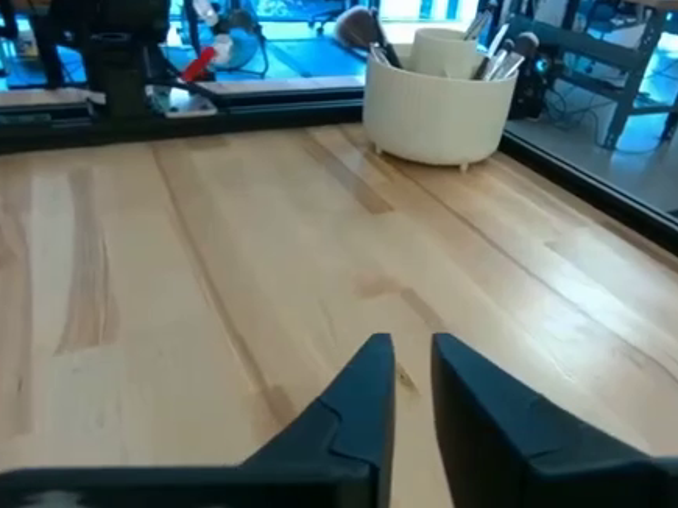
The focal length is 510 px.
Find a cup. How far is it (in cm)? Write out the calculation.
Pixel: (443, 53)
Edges: (412, 48), (478, 57)
Apparent span = sqrt((478 - 412)^2 + (57 - 48)^2) = 67 px
True span: about 6.3 cm
Depth = focal length * true span / apparent span = 510 * 6.3 / 67 = 48.0 cm
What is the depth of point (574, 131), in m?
3.307
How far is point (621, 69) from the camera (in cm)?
297.2
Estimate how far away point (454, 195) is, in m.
0.459
